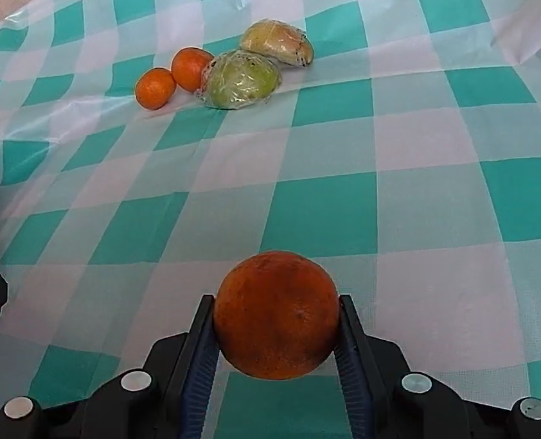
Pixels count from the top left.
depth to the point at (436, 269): 15 centimetres
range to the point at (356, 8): 33 centimetres
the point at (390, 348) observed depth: 9 centimetres
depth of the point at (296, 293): 10 centimetres
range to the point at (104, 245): 24 centimetres
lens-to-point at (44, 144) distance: 38 centimetres
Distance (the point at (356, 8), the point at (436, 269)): 28 centimetres
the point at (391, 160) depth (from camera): 21 centimetres
